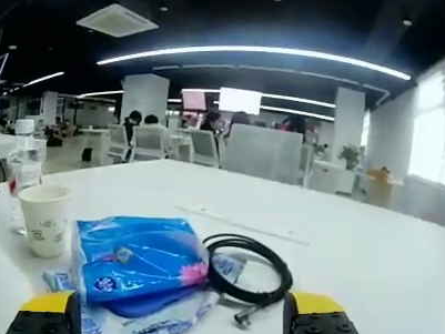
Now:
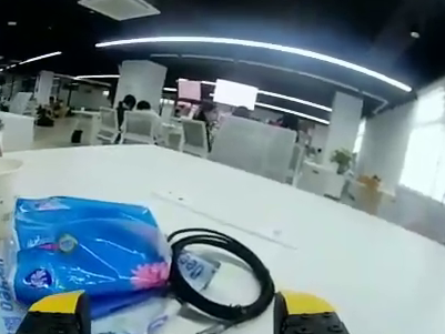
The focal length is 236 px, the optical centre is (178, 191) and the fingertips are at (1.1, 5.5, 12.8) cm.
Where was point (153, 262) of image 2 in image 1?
[194, 263]
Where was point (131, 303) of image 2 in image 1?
[179, 298]
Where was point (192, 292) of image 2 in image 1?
[227, 284]
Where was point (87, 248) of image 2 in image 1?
[140, 256]
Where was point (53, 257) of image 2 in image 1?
[113, 267]
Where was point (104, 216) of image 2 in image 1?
[150, 230]
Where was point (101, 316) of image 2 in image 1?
[158, 309]
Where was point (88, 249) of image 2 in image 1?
[141, 257]
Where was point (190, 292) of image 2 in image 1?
[225, 284]
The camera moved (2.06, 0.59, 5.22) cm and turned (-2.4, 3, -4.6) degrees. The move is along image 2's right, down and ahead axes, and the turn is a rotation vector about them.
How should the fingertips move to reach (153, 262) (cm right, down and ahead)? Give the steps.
In image 1: (194, 263)
Lens distortion: too large to triangulate
Estimated depth ≈ 19.8 cm
Right of the camera ≈ -2.1 cm
Down from the camera ≈ 6.2 cm
Offset = (right, down, depth) − fingertips = (-2.1, 6.2, 19.8) − (1.1, 5.5, 12.8) = (-3.2, 0.7, 7.0) cm
Would closing now pinch that exact spot? no
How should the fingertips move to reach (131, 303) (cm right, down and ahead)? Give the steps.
In image 1: (179, 298)
Lens distortion: too large to triangulate
Estimated depth ≈ 17.9 cm
Right of the camera ≈ -3.9 cm
Down from the camera ≈ 9.4 cm
Offset = (right, down, depth) − fingertips = (-3.9, 9.4, 17.9) − (1.1, 5.5, 12.8) = (-5.0, 3.9, 5.1) cm
Would closing now pinch that exact spot? no
